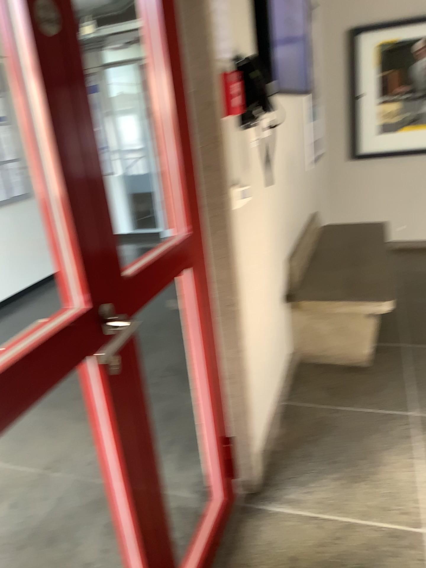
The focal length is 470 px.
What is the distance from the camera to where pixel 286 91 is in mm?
4430

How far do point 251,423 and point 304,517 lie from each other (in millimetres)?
380

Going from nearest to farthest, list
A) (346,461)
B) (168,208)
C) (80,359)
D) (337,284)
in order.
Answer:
1. (80,359)
2. (168,208)
3. (346,461)
4. (337,284)

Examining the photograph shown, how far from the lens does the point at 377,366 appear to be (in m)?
2.70

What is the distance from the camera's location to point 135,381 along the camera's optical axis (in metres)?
1.11

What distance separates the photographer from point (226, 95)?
168 centimetres

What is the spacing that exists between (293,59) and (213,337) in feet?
11.8

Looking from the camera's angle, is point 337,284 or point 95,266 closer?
point 95,266

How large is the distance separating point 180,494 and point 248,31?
190 centimetres

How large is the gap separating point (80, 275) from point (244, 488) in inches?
52.9

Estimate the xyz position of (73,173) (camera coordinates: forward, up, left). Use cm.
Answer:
(88, 20, 26)

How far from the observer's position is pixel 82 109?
2.85ft

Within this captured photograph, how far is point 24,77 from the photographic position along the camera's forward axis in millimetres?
802

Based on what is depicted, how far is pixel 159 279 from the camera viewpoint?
127cm

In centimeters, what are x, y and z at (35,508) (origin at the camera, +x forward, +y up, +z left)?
(194, -92, 73)

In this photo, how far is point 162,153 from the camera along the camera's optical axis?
4.39 ft

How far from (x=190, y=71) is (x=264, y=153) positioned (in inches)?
38.8

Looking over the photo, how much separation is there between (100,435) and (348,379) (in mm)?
1843

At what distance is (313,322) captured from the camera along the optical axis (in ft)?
8.81

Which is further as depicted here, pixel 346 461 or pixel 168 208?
pixel 346 461

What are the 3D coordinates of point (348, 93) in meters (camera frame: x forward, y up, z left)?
(4.32, 1.72, -1.23)

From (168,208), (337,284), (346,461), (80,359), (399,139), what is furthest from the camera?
(399,139)

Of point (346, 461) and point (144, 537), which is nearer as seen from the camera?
point (144, 537)
